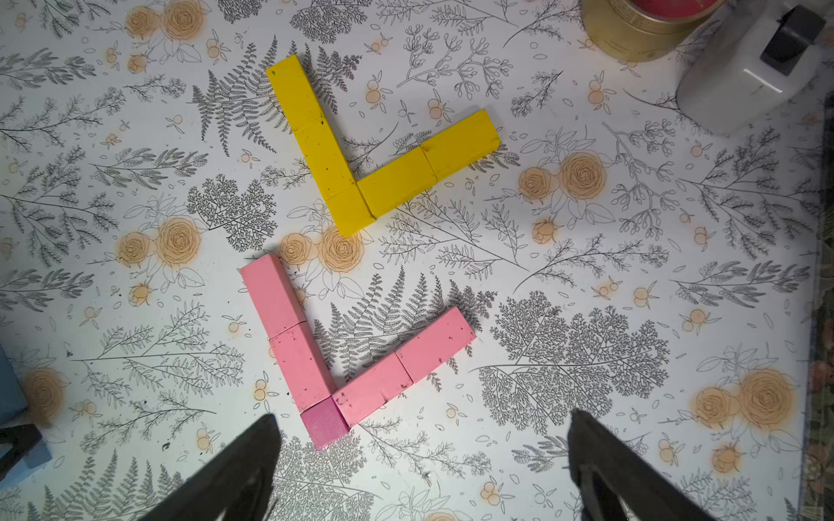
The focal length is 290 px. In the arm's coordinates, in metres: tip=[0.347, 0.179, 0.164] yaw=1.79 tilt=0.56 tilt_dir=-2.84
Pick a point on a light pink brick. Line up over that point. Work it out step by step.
Light pink brick: at (450, 333)
Going straight down, the gripper lands at: (431, 348)
Error right in the image ≈ 0.015 m
Error up in the image ≈ 0.011 m
Image right, in the arm's axes = (cos(yaw), sin(yaw)) = (cos(1.79), sin(1.79)) = (-0.217, 0.976)
Image up, in the arm's axes = (-sin(yaw), cos(yaw)) = (-0.976, -0.217)
Move = error right · image right + error up · image up = 0.015 · (-0.217, 0.976) + 0.011 · (-0.976, -0.217) = (-0.014, 0.012) m
Goal = tip + move = (0.347, 0.179) + (-0.014, 0.012) = (0.333, 0.191) m
Distance to move = √((-0.014)² + 0.012²) = 0.018 m
Already lined up (within 0.02 m)? 0.018 < 0.02, so yes
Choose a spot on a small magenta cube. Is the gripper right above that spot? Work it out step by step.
Small magenta cube: at (322, 418)
Going straight down, the gripper lands at: (431, 348)
Error right in the image ≈ -0.088 m
Error up in the image ≈ -0.053 m
Image right, in the arm's axes = (cos(yaw), sin(yaw)) = (cos(1.79), sin(1.79)) = (-0.217, 0.976)
Image up, in the arm's axes = (-sin(yaw), cos(yaw)) = (-0.976, -0.217)
Move = error right · image right + error up · image up = -0.088 · (-0.217, 0.976) + (-0.053) · (-0.976, -0.217) = (0.071, -0.074) m
Goal = tip + move = (0.347, 0.179) + (0.071, -0.074) = (0.418, 0.105) m
Distance to move = √(0.071² + (-0.074)²) = 0.103 m
Lined up (within 0.02 m)? 0.103 ≥ 0.02, so no
